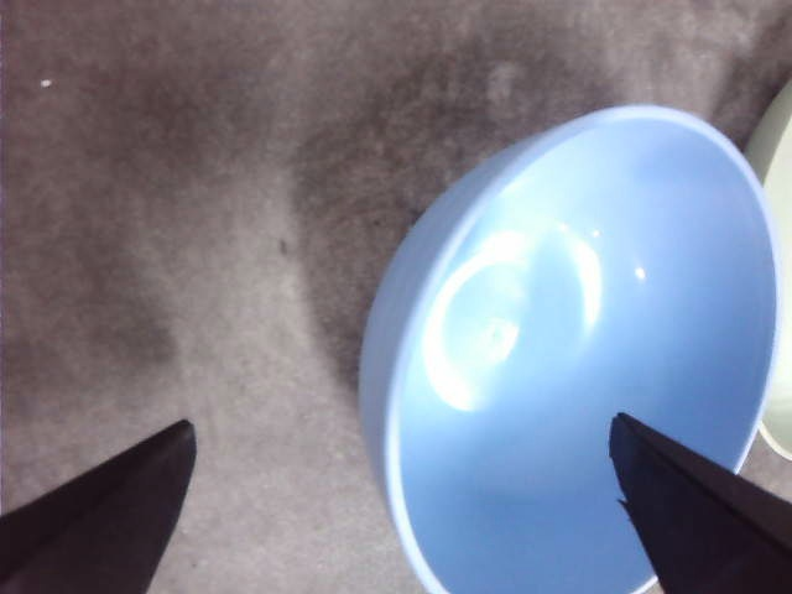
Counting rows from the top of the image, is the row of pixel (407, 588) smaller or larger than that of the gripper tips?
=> The row number is larger for pixel (407, 588).
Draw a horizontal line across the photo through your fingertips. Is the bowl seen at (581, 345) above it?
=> Yes.
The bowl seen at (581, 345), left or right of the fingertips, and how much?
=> Approximately 6.1 centimetres to the right.
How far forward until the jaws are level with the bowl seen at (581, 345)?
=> 7.6 centimetres from the fingertips.
